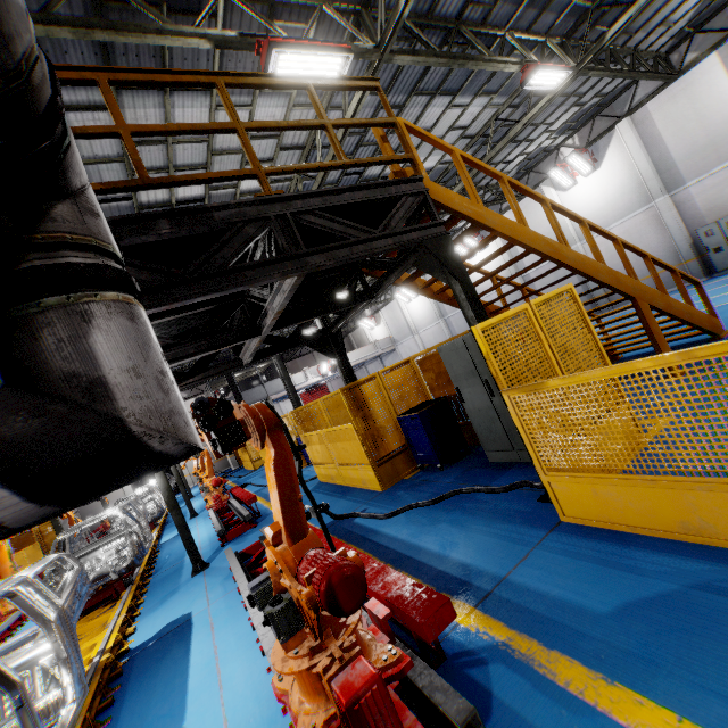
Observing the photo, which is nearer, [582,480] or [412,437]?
[582,480]

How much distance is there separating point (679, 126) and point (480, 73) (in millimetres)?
10436

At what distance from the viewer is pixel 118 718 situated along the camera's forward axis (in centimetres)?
390

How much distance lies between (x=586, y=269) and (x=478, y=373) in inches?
97.0

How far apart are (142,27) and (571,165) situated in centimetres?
1920

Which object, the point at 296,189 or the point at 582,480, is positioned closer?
the point at 582,480

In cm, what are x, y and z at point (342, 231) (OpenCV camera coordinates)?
(-22, -139, 381)

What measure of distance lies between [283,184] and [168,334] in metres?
8.21

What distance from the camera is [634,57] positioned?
1320 cm

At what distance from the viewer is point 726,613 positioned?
7.30ft

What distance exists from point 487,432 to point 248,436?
175 inches

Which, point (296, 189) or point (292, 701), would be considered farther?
point (296, 189)

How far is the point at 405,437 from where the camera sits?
762 centimetres

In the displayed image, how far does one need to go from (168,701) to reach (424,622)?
11.1 feet

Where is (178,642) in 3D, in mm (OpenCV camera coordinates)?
(-2543, 3802, 4977)

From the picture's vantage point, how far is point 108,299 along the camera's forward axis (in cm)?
131

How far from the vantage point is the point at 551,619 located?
8.96ft

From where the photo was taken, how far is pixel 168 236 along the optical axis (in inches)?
121

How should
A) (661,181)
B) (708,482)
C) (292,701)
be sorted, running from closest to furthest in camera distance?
(292,701) → (708,482) → (661,181)

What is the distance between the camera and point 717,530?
2688mm

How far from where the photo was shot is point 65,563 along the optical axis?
463 cm

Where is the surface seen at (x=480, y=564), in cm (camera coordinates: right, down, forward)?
(119, 205, 372)

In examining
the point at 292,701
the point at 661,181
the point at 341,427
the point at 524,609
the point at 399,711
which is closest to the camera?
the point at 399,711
